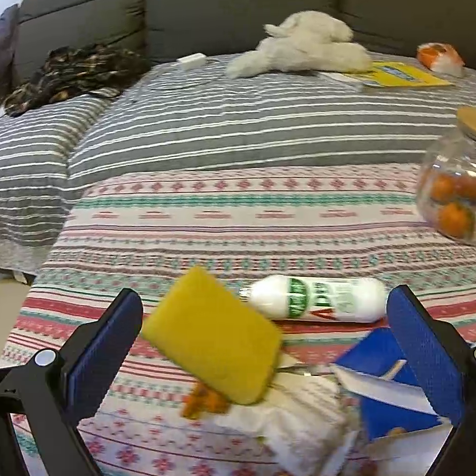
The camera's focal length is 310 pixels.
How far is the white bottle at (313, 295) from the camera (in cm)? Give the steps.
Real span: about 3.5 cm
Edges: (312, 321), (314, 277)
Span in the image = sqrt((314 - 312)^2 + (321 - 277)^2) = 44 px
Distance from the camera = focal length * real span / span in the image = 310 * 3.5 / 44 = 24.7 cm
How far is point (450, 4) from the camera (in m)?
0.691
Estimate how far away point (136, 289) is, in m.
0.277
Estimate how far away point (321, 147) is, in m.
0.416
